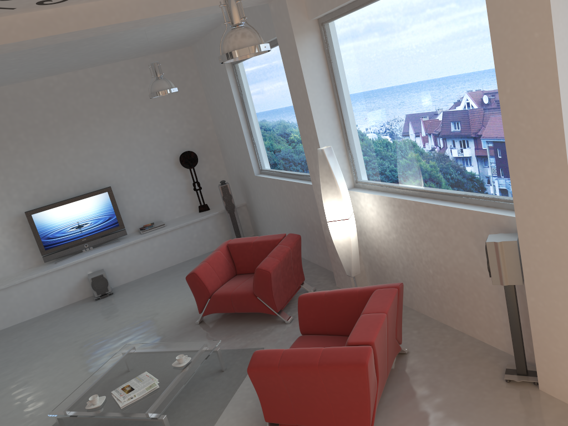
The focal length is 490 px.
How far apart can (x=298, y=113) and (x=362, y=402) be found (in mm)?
3218

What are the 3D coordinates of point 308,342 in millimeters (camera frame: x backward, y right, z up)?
(-4083, 200, -1075)

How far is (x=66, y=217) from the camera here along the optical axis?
8.02 m

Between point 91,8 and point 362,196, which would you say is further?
point 362,196

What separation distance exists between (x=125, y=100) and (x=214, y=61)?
1.75 metres

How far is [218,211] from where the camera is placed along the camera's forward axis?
8651 mm

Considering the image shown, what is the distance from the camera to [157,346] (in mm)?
4939

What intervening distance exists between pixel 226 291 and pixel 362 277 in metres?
1.57

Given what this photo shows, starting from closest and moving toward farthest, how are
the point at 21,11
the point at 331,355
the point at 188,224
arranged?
the point at 331,355, the point at 21,11, the point at 188,224

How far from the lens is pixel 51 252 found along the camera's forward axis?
26.2ft

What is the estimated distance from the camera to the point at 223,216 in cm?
875

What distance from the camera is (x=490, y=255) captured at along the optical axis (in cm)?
336

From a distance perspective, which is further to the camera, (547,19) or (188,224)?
(188,224)

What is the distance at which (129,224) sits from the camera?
8674 mm

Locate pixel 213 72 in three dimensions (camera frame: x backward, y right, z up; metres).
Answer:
(-8.12, -1.17, 2.31)

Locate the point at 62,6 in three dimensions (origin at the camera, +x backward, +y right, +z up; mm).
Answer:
(-4039, -1815, 1697)

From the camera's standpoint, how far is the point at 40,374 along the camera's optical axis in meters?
5.69

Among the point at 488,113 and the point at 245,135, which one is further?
the point at 245,135

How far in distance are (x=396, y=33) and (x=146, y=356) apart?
12.3 ft

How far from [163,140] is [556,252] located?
23.2 ft

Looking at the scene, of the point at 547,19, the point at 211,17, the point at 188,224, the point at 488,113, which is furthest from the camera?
the point at 188,224

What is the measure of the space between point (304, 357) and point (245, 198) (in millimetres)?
5658

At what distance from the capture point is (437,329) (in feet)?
14.8
